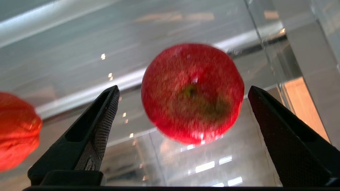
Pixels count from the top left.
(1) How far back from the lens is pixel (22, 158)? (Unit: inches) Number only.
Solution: 6.9
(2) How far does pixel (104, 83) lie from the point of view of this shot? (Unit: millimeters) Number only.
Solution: 207
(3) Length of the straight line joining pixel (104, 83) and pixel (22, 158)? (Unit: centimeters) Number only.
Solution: 11.5
